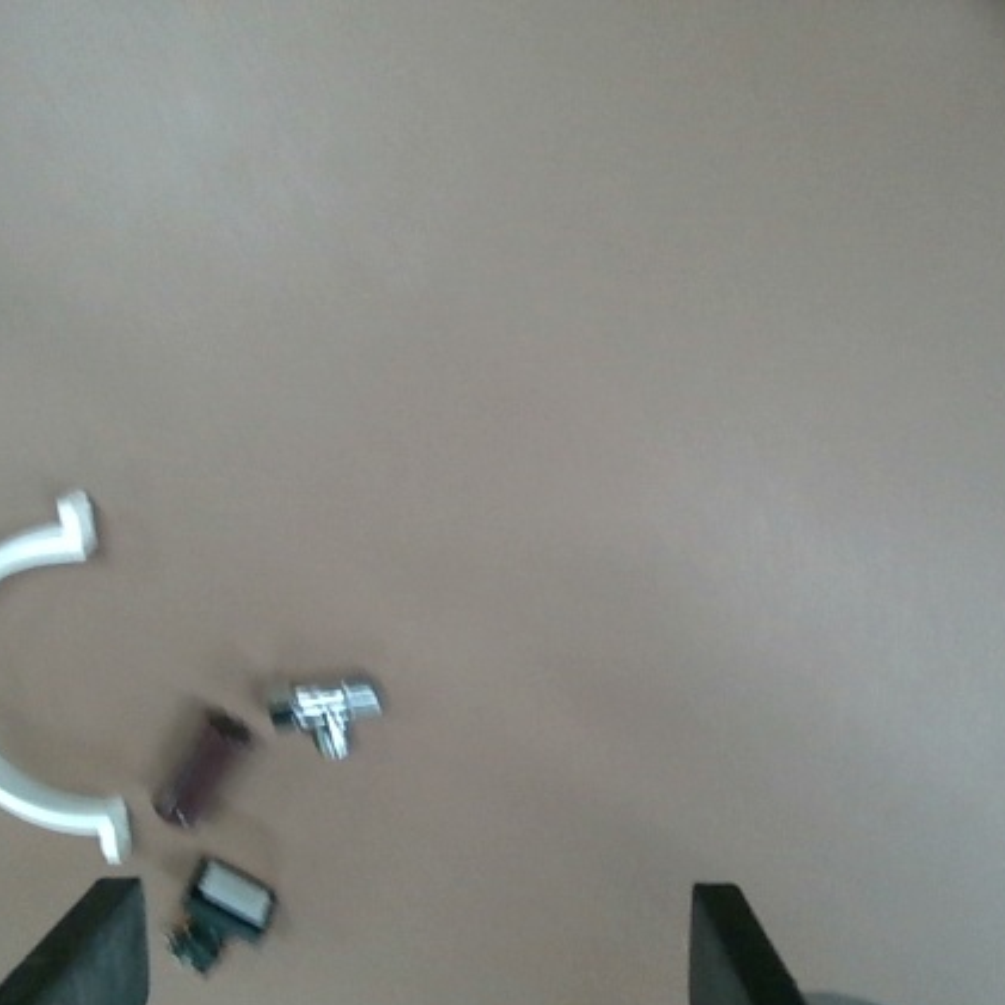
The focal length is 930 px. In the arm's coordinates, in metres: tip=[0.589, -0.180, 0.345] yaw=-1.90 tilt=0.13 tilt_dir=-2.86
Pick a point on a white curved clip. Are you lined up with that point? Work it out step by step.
White curved clip: pixel (68, 543)
Going straight down, the gripper lands at: (408, 574)
Gap right in the image ≈ -0.173 m
Gap up in the image ≈ 0.025 m
Image right, in the arm's axes = (cos(yaw), sin(yaw)) = (cos(-1.90), sin(-1.90)) = (-0.323, -0.946)
Image up, in the arm's axes = (-sin(yaw), cos(yaw)) = (0.946, -0.323)
Move = gap right × image right + gap up × image up = -0.173 × (-0.323, -0.946) + 0.025 × (0.946, -0.323) = (0.080, 0.156) m
New position = tip + move = (0.589, -0.180) + (0.080, 0.156) = (0.669, -0.024) m
Distance to move = √(0.080² + 0.156²) = 0.175 m
Lined up (within 0.02 m)? 0.175 ≥ 0.02, so no
